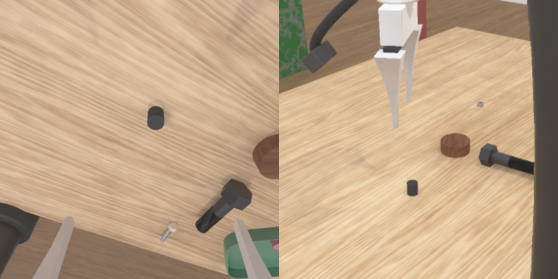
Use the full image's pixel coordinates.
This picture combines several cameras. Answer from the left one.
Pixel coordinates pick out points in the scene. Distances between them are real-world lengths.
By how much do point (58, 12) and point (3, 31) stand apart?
0.168ft

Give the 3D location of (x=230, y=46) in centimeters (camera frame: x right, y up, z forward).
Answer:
(7.6, 7.7, 17.9)

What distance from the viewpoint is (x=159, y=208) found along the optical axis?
31.4cm

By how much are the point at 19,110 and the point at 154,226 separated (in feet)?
0.820

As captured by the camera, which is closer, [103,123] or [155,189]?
[103,123]

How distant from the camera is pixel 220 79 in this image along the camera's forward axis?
19.6 centimetres

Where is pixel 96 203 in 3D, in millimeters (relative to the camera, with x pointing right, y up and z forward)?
(-62, -91, 314)

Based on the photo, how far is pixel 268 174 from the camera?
231 millimetres

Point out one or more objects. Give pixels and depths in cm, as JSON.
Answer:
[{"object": "cap", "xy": [155, 118], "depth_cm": 20.3}, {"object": "bolt", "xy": [229, 200], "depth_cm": 25.4}, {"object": "tray", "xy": [272, 258], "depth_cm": 37.6}]

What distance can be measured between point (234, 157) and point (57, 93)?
20.3 cm

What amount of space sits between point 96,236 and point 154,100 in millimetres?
2181

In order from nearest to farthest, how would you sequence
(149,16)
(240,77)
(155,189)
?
(149,16), (240,77), (155,189)

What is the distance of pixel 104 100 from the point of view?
217mm

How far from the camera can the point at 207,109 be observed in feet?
0.703

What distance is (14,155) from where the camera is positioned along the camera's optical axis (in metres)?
0.268

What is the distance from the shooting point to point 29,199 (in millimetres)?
319

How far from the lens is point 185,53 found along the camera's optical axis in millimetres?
185
